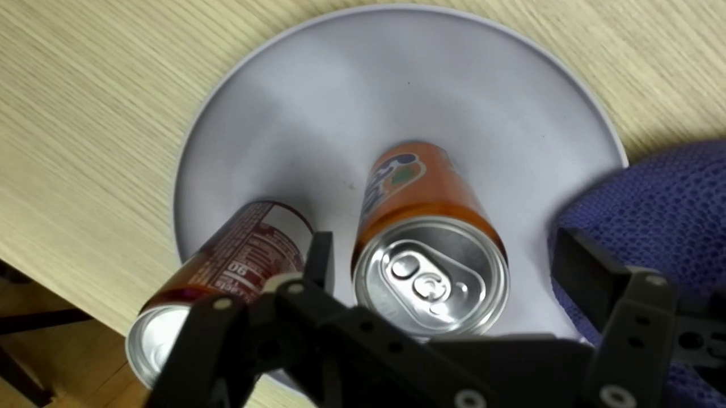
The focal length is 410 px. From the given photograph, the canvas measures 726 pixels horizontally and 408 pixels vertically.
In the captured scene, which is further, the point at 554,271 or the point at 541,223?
the point at 541,223

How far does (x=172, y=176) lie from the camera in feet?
0.77

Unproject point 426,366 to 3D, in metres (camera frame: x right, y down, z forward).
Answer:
(0.011, 0.031, 0.077)

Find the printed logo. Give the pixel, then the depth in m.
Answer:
[397,175], 0.177 m

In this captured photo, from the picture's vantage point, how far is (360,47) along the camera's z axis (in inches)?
8.24

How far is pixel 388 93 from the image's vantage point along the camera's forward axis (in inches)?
8.75

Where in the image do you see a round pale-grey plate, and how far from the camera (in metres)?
[397,68], 0.215 metres

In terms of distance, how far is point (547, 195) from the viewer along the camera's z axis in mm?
237

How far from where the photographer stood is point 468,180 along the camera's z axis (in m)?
0.24

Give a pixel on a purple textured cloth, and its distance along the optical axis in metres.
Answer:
(669, 204), 0.205 metres

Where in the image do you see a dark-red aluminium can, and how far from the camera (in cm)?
[227, 268], 17.8 cm

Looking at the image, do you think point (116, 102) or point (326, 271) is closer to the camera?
point (326, 271)

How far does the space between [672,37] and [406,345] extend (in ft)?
0.71

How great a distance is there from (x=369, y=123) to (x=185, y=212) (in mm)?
123

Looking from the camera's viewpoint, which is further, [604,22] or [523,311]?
[523,311]

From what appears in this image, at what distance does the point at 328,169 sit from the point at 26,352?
63.77 inches

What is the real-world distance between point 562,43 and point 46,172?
31.0 centimetres

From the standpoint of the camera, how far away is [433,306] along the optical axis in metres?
0.15

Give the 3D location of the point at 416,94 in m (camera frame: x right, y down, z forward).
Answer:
(0.026, -0.056, 0.221)

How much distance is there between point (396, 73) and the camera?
0.22 metres

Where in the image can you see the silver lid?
(431, 277)

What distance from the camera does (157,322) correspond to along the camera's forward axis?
16.3 cm
